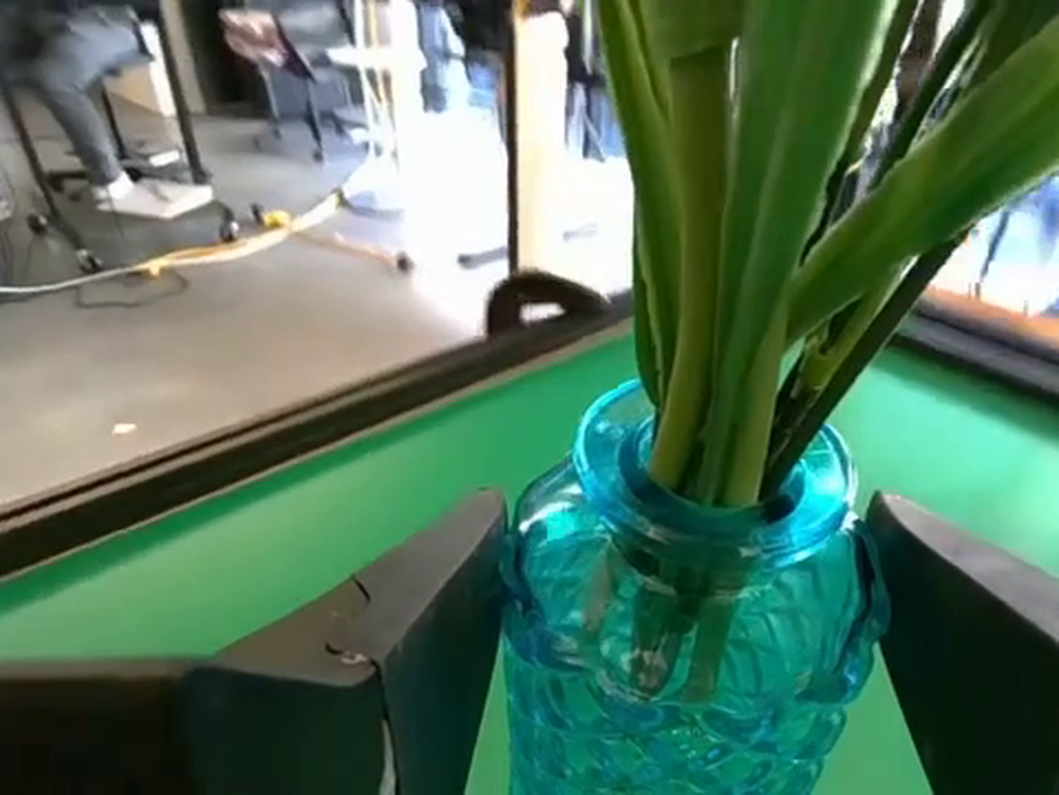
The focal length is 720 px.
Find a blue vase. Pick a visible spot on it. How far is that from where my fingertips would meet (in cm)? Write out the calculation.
Where the fingertips would meet: pixel (690, 528), depth ≈ 11.0 cm
Blue vase: pixel (698, 615), depth ≈ 8.7 cm
Forward = object depth - fingertip depth = 8.7 - 11.0 = -2.3 cm
Right of the fingertips ≈ -0.1 cm
Down from the fingertips ≈ 0.7 cm
Total distance = √(forward² + right² + down²) = √((-2.3)² + (-0.1)² + 0.7²) = 2.4 cm
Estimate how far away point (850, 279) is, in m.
0.07
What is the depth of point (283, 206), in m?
3.20
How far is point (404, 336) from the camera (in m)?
2.35
